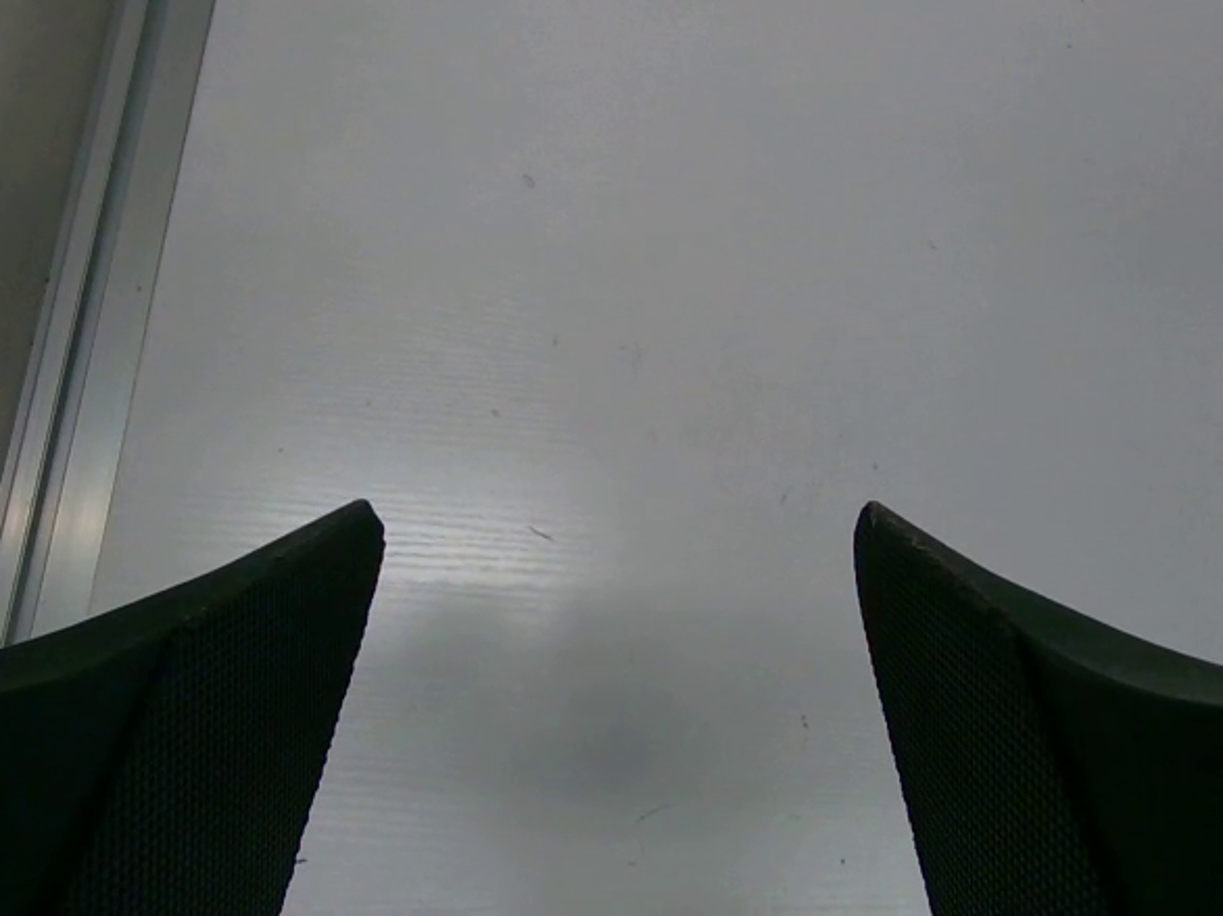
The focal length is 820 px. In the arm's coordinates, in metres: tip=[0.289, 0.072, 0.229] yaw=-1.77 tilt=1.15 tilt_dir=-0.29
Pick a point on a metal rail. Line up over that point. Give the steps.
Metal rail: at (82, 376)
Going straight down, the gripper lands at: (534, 585)
Error right in the image ≈ -0.190 m
Error up in the image ≈ 0.080 m
Image right, in the arm's axes = (cos(yaw), sin(yaw)) = (cos(-1.77), sin(-1.77)) = (-0.198, -0.980)
Image up, in the arm's axes = (-sin(yaw), cos(yaw)) = (0.980, -0.198)
Move = error right × image right + error up × image up = -0.190 × (-0.198, -0.980) + 0.080 × (0.980, -0.198) = (0.116, 0.170) m
Goal = tip + move = (0.289, 0.072) + (0.116, 0.170) = (0.405, 0.242) m
Length of the move = √(0.116² + 0.170²) = 0.206 m
Already lined up (within 0.02 m)? 0.206 ≥ 0.02, so no
